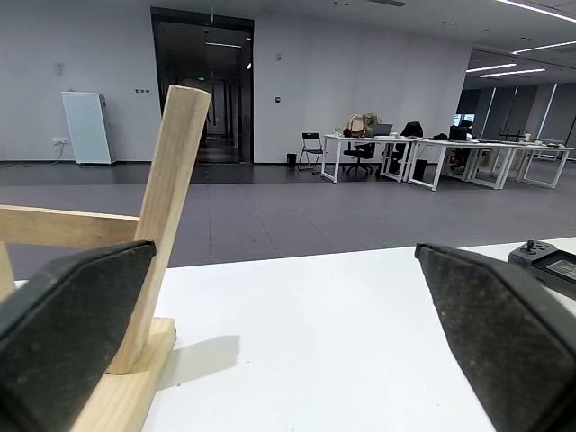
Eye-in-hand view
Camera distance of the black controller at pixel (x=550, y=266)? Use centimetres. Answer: It's 40.7 cm away.
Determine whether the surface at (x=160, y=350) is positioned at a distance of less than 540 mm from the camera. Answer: yes
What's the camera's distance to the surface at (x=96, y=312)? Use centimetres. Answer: 6.9 cm.
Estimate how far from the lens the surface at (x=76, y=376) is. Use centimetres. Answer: 6.0 cm.
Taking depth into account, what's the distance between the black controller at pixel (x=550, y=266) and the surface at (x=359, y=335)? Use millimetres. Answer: Best guess: 343 mm.
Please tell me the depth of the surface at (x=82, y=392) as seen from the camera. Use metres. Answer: That's 0.062 m.
